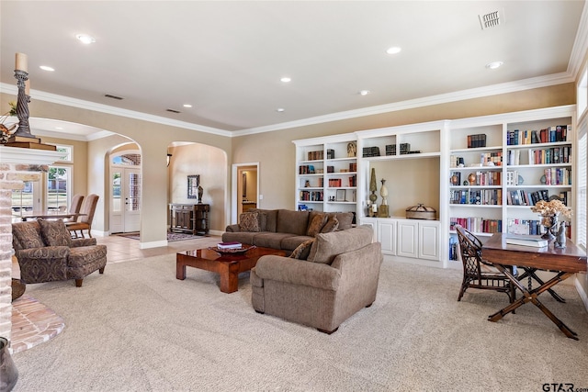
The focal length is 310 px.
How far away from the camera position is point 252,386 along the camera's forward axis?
6.60 feet

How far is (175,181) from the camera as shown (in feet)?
35.9

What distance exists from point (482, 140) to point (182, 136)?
637 centimetres

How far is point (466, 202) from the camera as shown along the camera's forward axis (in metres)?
5.18

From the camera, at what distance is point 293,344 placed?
2564 millimetres

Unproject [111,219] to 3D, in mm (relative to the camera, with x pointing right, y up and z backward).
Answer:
(-5484, -718, -9406)

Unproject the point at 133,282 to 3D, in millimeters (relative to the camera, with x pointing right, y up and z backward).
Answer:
(-2226, -1199, -4344)

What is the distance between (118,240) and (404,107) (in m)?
7.65

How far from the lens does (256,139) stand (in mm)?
8336

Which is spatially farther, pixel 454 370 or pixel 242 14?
pixel 242 14

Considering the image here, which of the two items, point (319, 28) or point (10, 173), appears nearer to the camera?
point (10, 173)

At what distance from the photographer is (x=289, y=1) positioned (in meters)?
2.79

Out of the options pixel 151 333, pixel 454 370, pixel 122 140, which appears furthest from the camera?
pixel 122 140

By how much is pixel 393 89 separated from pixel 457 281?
3134mm

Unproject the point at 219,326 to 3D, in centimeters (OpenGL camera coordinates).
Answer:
(-70, -121, -291)

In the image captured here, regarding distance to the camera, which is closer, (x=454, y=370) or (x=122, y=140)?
(x=454, y=370)

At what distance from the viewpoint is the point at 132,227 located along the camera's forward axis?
9.98 meters

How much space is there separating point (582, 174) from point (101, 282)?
6442 millimetres

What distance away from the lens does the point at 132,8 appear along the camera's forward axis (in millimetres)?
2920

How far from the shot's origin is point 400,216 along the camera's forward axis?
19.9 feet

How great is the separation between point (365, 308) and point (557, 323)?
1681mm

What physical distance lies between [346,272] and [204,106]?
15.8 ft

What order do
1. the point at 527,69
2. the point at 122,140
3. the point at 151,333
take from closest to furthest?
the point at 151,333, the point at 527,69, the point at 122,140
